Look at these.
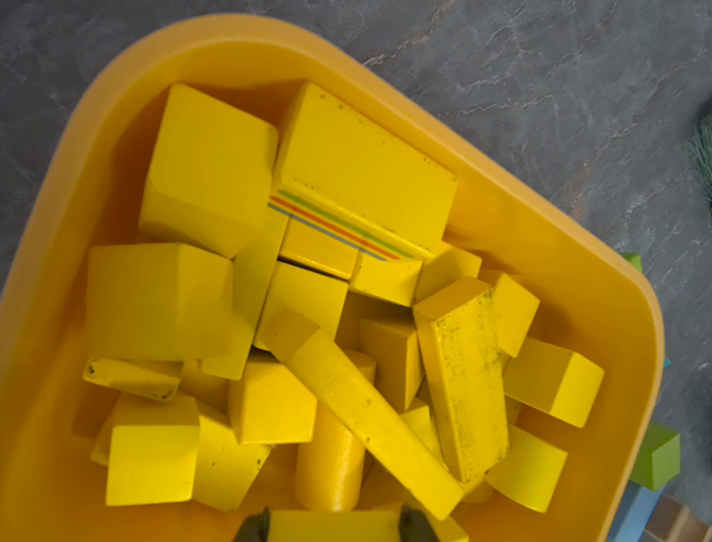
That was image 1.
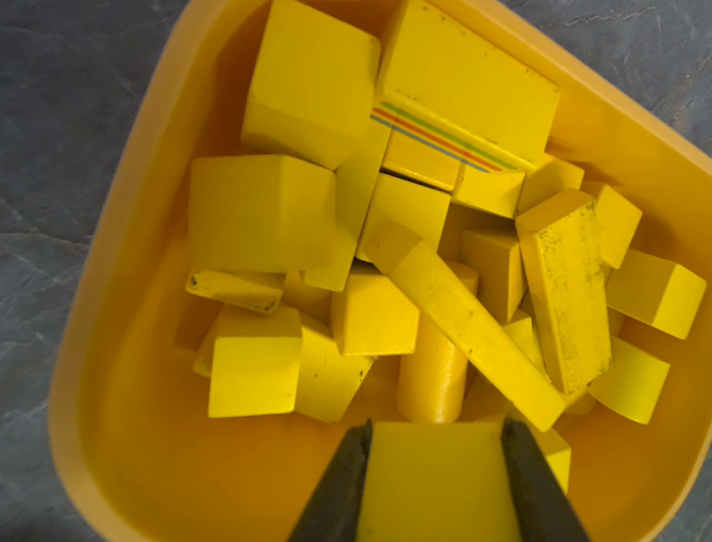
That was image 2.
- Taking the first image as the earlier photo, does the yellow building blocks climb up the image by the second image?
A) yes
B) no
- A)
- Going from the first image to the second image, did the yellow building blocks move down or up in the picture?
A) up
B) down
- A)
